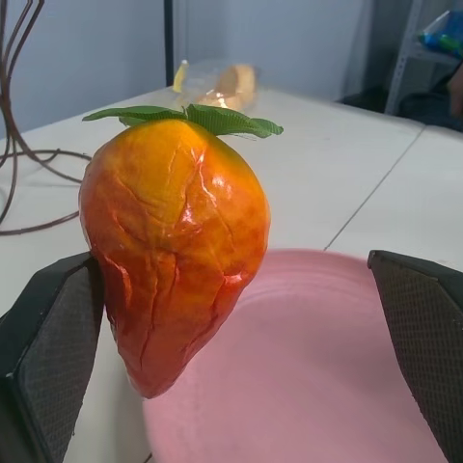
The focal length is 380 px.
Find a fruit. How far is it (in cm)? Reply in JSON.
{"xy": [172, 227], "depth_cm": 8.0}
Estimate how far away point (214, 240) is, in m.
0.082
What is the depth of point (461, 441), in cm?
6.6
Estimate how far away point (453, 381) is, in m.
0.068
